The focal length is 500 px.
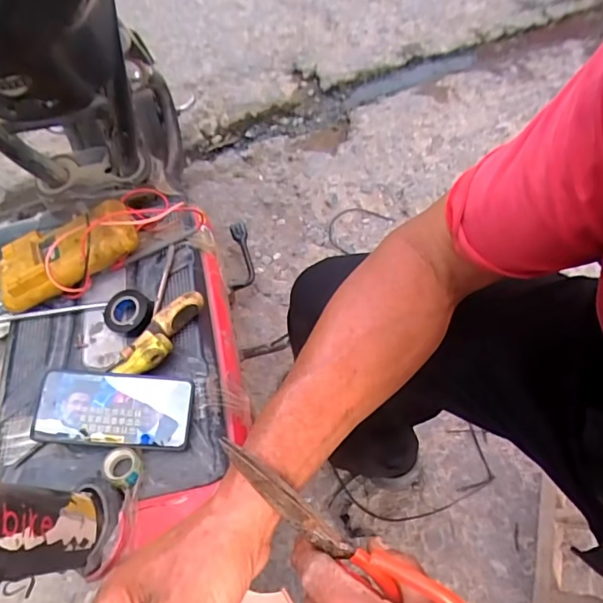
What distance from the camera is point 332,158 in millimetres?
1331

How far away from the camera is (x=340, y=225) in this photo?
1210 millimetres

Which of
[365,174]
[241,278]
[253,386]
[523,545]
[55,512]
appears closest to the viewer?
[55,512]

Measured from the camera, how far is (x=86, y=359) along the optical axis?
1.983 ft

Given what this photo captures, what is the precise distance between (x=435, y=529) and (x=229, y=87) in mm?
1388

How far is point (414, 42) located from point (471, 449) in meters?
1.305

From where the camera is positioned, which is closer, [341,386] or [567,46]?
[341,386]

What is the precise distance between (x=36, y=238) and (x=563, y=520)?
869mm

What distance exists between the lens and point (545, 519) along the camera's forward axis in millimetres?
767

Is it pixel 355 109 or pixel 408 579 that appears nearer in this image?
pixel 408 579

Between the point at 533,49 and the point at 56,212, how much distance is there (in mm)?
1461

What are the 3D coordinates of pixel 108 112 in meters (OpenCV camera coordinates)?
(-0.262, -0.256, 0.671)

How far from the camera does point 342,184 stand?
4.188ft

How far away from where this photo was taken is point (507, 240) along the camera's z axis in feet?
1.053

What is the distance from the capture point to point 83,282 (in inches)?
25.64

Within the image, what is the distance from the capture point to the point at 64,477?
0.519m

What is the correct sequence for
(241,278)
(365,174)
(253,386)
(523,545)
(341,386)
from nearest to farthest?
(341,386) → (523,545) → (253,386) → (241,278) → (365,174)

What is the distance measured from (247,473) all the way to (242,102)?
144.5cm

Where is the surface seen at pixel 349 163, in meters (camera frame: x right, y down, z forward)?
(0.127, -0.364, 1.303)

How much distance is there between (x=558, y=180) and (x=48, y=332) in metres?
0.602

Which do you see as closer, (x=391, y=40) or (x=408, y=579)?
(x=408, y=579)

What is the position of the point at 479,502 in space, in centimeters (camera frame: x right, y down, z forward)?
(29.0, 32.7, 80.6)

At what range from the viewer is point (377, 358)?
14.24 inches
